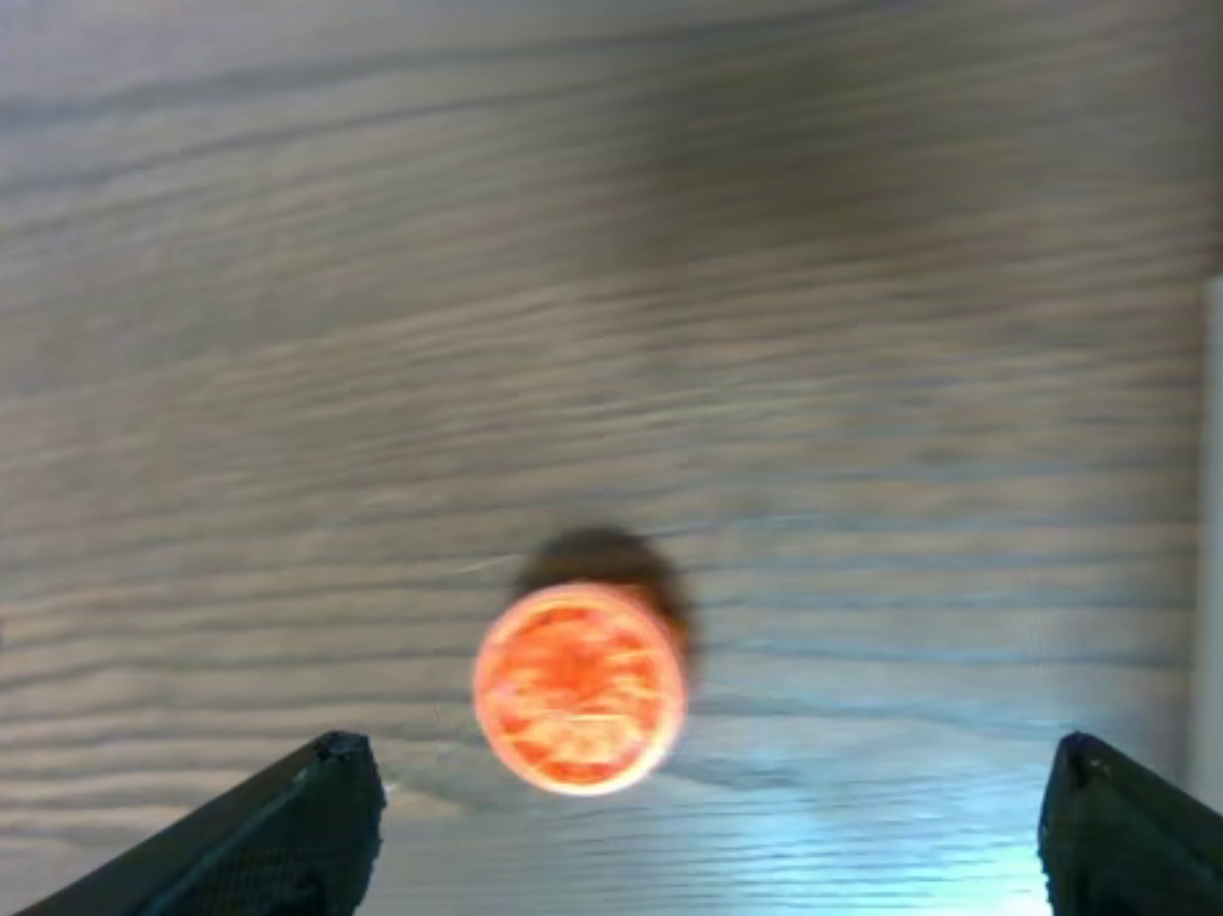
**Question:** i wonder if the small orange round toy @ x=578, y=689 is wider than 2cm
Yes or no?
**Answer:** yes

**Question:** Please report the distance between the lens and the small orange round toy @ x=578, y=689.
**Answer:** 20.8cm

